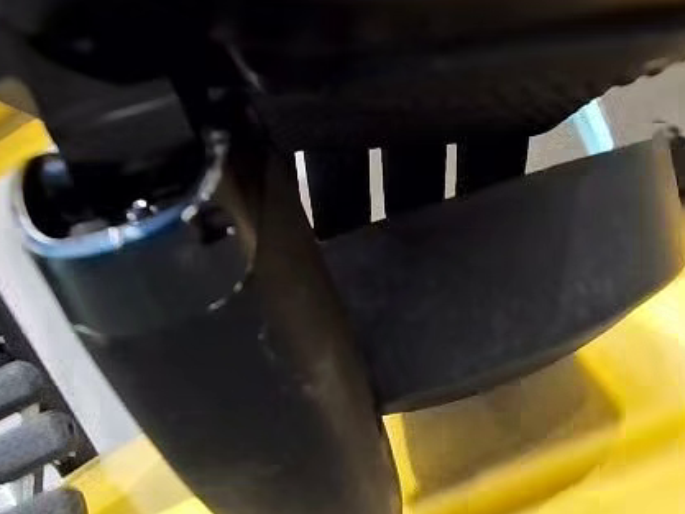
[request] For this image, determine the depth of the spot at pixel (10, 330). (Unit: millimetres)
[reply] The camera is 627 millimetres from the spot at pixel (10, 330).
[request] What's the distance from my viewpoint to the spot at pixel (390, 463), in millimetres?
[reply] Roughly 80 millimetres.
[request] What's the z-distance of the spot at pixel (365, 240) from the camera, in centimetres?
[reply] 8.2 centimetres or so.
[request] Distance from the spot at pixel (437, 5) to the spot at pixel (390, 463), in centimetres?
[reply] That's roughly 6.6 centimetres.
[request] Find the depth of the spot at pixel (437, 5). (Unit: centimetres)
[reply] Somewhere near 5.0 centimetres.
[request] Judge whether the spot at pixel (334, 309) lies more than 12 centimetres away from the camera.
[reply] Nope.
